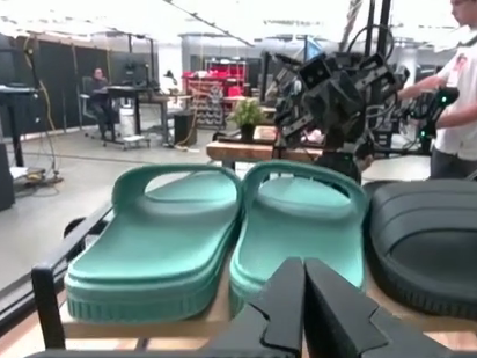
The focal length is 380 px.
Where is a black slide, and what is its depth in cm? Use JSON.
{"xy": [450, 268], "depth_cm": 23.5}
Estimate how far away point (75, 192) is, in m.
3.67
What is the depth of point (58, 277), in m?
0.21
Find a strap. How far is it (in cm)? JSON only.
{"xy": [129, 189], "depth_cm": 29.6}
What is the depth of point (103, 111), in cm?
532.7
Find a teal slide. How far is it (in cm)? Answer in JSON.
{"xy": [303, 219], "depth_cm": 30.4}
